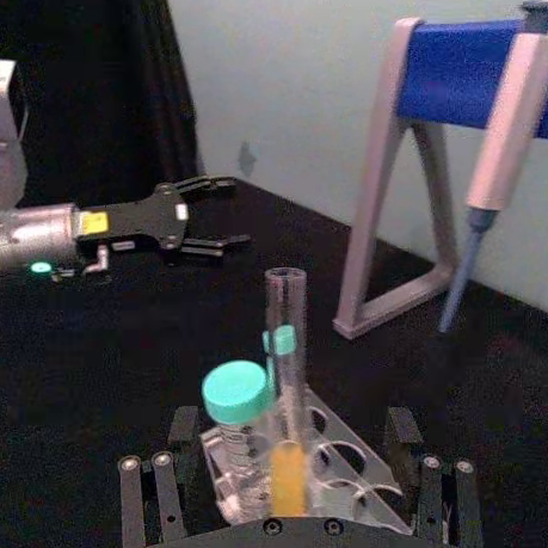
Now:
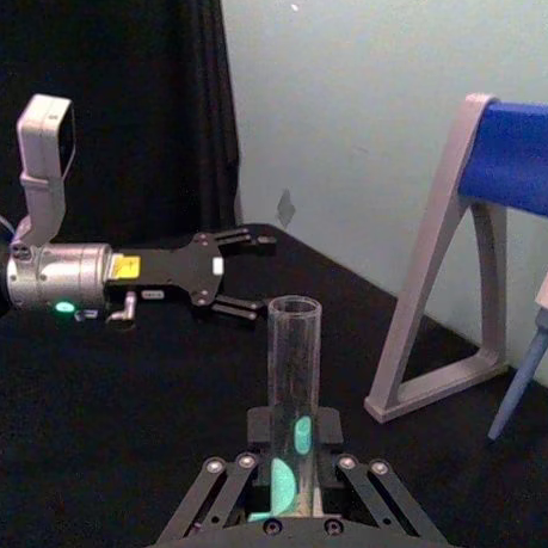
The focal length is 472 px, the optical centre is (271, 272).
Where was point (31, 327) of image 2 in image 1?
[11, 300]
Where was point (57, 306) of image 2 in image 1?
[33, 267]
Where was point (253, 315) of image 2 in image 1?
[220, 252]
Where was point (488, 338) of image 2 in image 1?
[443, 254]
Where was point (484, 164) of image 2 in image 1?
[415, 85]
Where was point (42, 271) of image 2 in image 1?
[13, 235]
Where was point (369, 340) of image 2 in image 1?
[335, 272]
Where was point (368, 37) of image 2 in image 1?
out of view
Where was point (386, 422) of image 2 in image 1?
[355, 337]
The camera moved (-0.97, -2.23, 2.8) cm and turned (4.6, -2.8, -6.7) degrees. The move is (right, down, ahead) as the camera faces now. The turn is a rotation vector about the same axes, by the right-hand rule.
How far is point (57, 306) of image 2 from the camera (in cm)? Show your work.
Match in image 1: (33, 267)
Lens distortion: small
With the camera's turn undone = (33, 267) rotated by (-4.6, 2.8, 6.7) degrees = (61, 279)
Disparity in y = 279 - 306 = -27 px
Pixels from centre = 279 - 272 = 7 px
Depth = (focal length · move down - pixels from centre · move ahead) / disparity = (472 · (-2.23) - 7 · 2.8) / (-27) = (-1052.56 - 19.6) / (-27) = -1072.16 / (-27) = 39.7 cm
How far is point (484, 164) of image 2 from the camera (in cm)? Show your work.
Match in image 1: (415, 85)
Lens distortion: small
With the camera's turn undone = (415, 85) rotated by (-4.6, 2.8, 6.7) degrees = (455, 144)
Disparity in x = 455 - 484 = -29 px
Pixels from centre = 455 - 271 = 184 px
Depth = (focal length · move right - pixels from centre · move ahead) / disparity = (472 · (-0.97) - 184 · 2.8) / (-29) = (-457.84 - 515.2) / (-29) = -973.04 / (-29) = 33.6 cm
